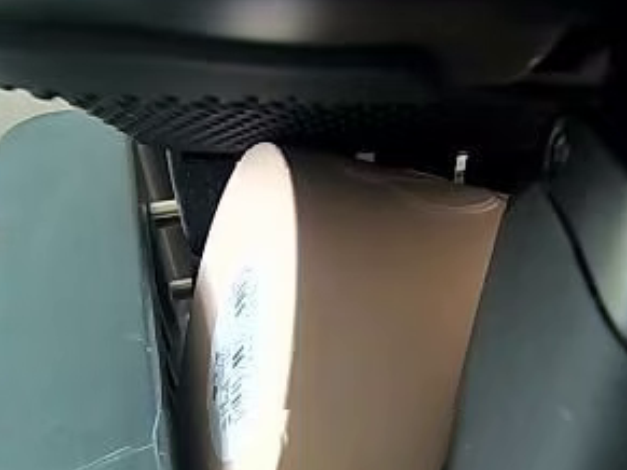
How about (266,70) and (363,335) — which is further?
(363,335)

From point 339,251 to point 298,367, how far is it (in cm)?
1.5

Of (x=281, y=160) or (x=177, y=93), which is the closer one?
(x=177, y=93)

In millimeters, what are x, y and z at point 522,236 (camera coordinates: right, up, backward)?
(21, 0, -66)

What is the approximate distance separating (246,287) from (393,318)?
2.1cm

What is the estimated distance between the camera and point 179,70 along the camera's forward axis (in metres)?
0.059

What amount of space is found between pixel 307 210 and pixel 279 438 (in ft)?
0.093

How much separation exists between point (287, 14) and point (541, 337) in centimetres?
3.7

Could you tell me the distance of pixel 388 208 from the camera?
86 mm

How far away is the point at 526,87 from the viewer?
6.5 centimetres

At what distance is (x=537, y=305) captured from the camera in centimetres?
6.2

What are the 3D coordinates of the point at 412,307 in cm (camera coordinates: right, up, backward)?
(1.3, -0.9, -8.2)

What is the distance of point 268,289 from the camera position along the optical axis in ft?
0.277

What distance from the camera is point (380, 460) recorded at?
8.0 cm

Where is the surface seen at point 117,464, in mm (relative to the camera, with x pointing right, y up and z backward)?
(-29, -35, -100)

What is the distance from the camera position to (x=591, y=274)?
2.19 inches

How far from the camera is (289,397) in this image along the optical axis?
0.257 ft

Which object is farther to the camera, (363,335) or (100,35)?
(363,335)

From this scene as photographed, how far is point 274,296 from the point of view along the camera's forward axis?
0.083 meters

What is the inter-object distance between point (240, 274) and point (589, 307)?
0.051m
